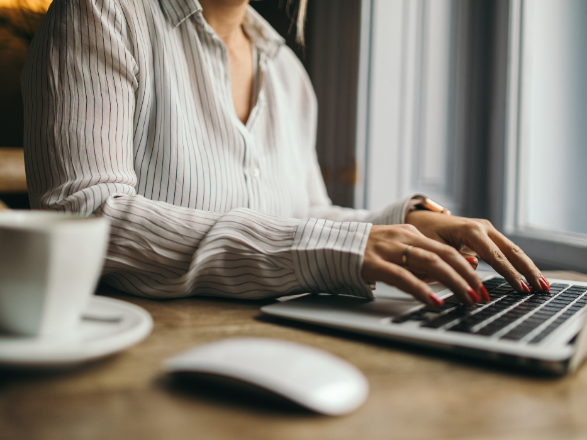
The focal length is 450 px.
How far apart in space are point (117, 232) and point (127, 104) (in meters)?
0.21

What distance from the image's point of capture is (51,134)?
1.82ft

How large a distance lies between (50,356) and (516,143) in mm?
1493

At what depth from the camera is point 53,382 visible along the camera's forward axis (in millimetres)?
268

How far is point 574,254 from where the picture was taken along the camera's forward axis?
46.0 inches

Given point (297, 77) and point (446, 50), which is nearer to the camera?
point (297, 77)

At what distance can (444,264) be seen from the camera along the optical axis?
438 millimetres

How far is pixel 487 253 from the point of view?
0.57 m

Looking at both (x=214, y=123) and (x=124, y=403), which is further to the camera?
(x=214, y=123)

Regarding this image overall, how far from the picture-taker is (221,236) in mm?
508

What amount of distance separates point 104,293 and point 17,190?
2.52 feet

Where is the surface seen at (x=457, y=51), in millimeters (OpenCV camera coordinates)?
(573, -592, 1595)

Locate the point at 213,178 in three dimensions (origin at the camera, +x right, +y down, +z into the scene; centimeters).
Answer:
(-13, -7, 74)

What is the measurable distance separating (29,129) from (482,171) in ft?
4.70

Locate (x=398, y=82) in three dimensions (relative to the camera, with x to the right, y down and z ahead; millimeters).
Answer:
(372, -489, 1611)

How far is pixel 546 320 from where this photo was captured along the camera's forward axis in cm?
39

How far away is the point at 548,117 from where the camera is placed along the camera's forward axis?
1.37m

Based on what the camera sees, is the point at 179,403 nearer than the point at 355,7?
Yes

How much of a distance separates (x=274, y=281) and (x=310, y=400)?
275 mm

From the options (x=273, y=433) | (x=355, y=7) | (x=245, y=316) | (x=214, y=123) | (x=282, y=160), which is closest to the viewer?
(x=273, y=433)

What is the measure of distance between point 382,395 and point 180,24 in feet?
2.34

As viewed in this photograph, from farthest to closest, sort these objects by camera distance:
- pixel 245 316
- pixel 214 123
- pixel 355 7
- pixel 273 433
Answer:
pixel 355 7 > pixel 214 123 > pixel 245 316 > pixel 273 433

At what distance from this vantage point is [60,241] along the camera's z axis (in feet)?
0.86
